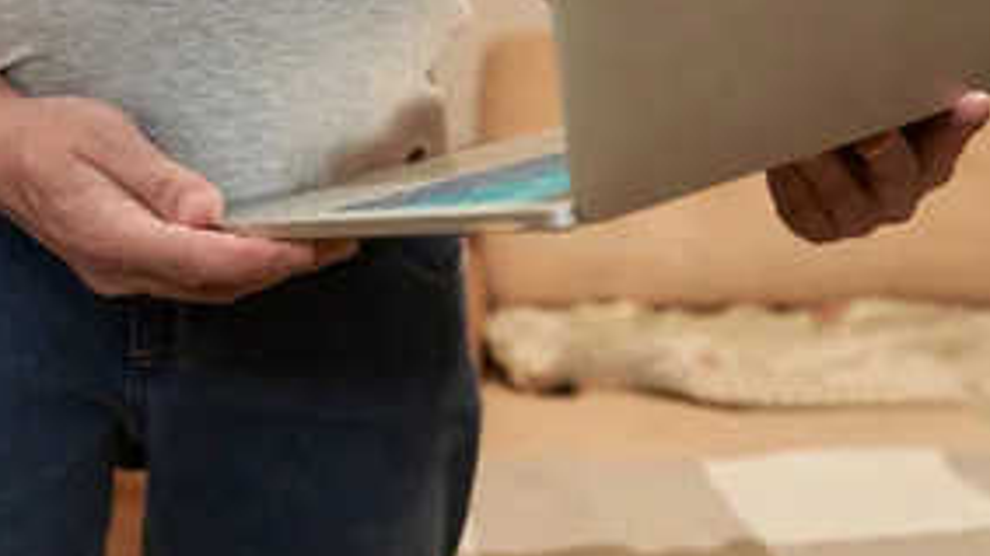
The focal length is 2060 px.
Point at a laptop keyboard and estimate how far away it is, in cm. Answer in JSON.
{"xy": [484, 187], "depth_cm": 74.0}
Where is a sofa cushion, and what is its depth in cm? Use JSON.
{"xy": [760, 246], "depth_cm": 249.8}
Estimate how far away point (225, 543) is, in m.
0.935
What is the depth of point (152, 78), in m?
0.866
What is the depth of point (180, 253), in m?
0.765
